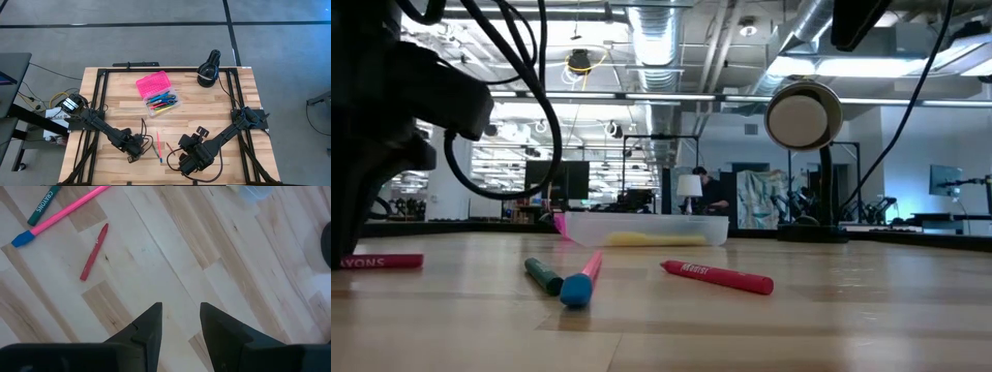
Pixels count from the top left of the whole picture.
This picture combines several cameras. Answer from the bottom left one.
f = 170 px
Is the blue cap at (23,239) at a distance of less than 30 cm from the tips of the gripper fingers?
yep

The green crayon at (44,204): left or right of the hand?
The green crayon at (44,204)? left.

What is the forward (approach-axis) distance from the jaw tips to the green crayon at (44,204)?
141 mm.

